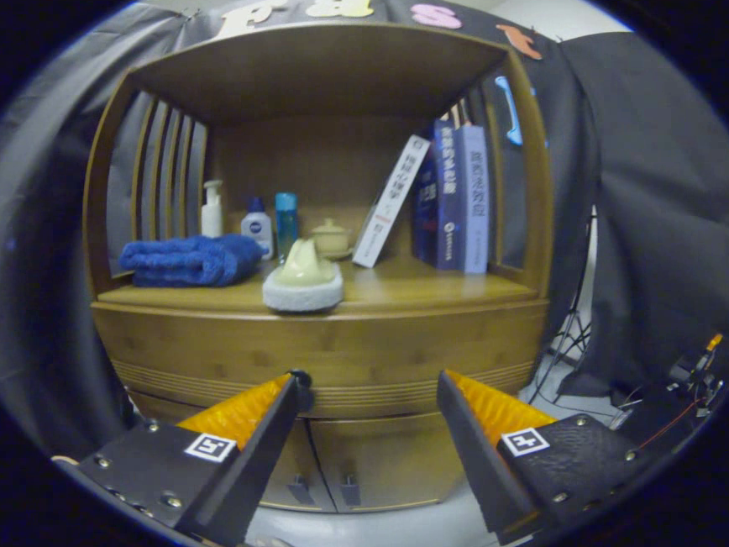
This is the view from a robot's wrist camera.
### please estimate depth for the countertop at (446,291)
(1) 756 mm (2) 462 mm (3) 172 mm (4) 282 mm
4

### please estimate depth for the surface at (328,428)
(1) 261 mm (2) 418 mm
1

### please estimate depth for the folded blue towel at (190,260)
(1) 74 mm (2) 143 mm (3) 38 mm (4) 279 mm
4

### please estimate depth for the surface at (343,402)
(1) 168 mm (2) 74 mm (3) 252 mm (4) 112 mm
3

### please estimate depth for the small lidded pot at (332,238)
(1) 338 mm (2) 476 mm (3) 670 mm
2

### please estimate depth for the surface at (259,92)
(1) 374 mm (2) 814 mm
1

